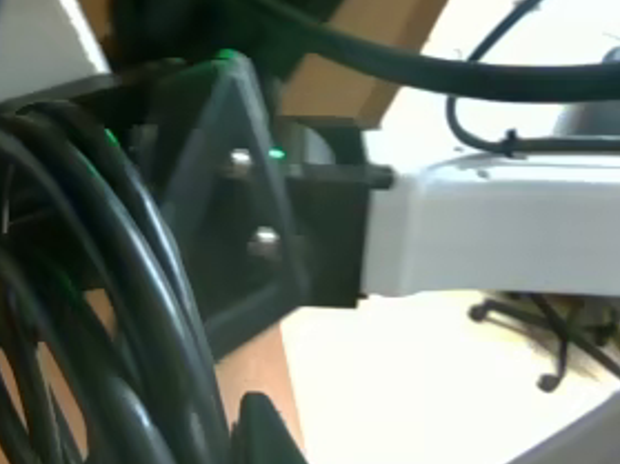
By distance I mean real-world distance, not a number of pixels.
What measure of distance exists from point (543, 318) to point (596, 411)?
2.559m

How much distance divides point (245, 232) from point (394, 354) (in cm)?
223.5

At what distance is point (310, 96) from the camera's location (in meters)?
0.836

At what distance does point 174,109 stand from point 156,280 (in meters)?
0.077

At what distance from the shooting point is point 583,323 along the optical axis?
9.302 ft

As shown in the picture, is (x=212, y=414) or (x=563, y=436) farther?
(x=563, y=436)

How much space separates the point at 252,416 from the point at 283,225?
98mm

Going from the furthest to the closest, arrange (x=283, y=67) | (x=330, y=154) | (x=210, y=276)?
(x=330, y=154)
(x=283, y=67)
(x=210, y=276)

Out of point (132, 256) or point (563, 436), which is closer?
point (132, 256)

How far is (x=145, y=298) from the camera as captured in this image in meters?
0.086

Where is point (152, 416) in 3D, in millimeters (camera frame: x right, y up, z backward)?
(-18, -21, -82)

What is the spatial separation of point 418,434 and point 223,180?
6.615 feet

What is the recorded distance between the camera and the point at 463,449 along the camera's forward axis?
2.104 meters

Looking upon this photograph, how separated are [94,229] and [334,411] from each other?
6.516 ft

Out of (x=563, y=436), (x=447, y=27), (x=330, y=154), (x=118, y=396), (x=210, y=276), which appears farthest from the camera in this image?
(x=447, y=27)

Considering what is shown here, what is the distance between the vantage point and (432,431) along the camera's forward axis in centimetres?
211.4

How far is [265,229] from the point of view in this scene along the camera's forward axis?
178 mm

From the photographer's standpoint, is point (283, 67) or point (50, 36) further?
point (283, 67)

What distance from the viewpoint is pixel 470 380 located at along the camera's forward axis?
2.401 m

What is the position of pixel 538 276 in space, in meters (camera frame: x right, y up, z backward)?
(0.088, -0.017, -0.296)

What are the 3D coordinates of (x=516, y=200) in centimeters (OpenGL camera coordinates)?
(7.5, 1.2, -27.9)

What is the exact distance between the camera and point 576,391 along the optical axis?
2596 millimetres

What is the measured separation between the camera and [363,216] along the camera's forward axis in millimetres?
275
